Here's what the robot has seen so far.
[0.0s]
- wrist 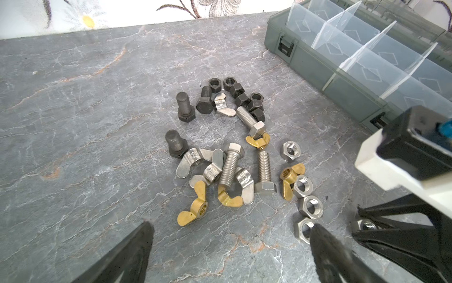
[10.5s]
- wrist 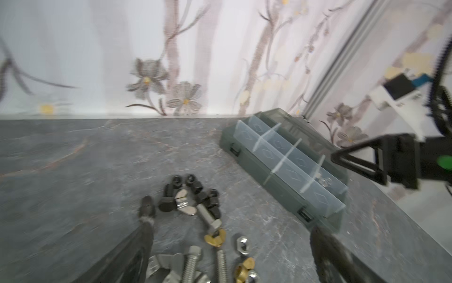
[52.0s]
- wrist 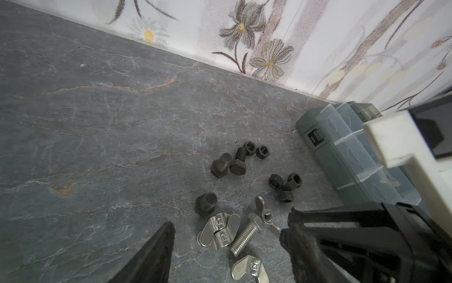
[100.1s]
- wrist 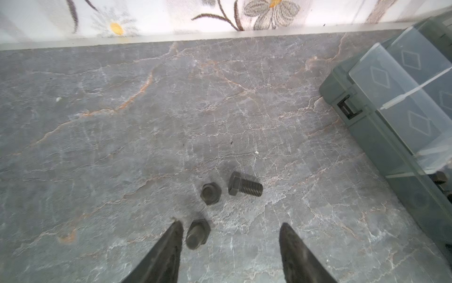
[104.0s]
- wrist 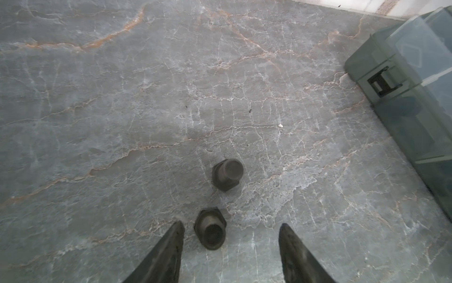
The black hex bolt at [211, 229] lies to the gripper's left.
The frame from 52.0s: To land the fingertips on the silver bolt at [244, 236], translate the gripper 18 millimeters to the right, 97 millimeters down and 61 millimeters forward.
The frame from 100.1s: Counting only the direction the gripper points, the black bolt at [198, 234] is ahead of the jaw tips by 40 millimeters.
